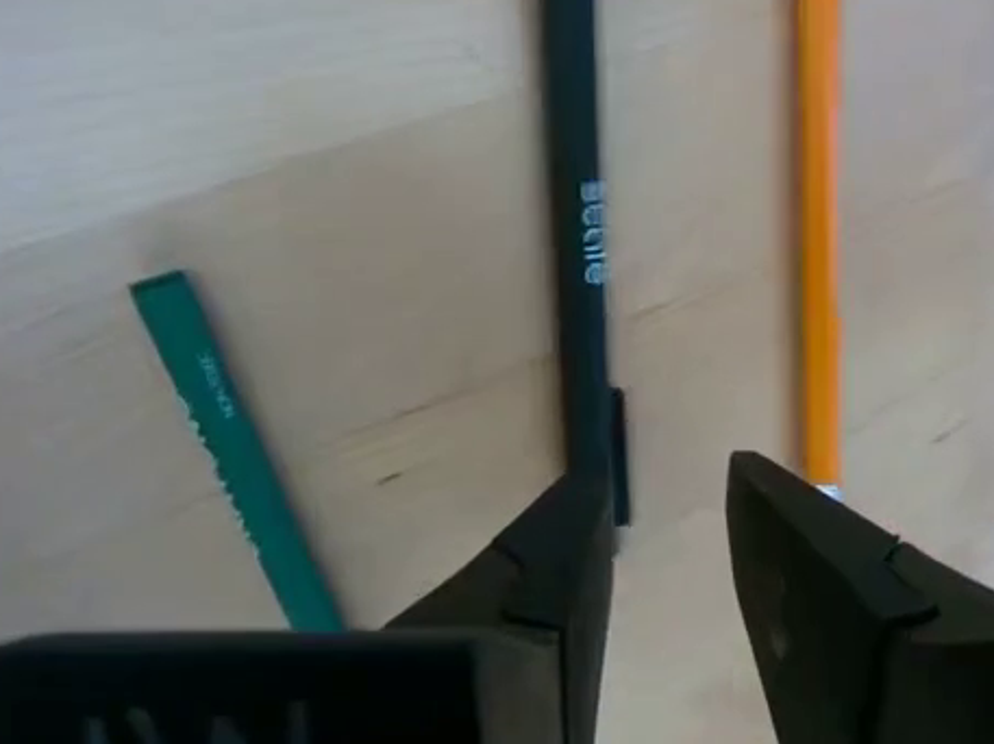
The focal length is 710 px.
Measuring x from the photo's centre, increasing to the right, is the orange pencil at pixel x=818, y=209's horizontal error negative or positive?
Positive.

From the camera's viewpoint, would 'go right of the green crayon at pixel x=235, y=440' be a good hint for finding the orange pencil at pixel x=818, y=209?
Yes.

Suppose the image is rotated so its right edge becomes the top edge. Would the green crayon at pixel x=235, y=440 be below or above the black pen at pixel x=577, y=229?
Below.

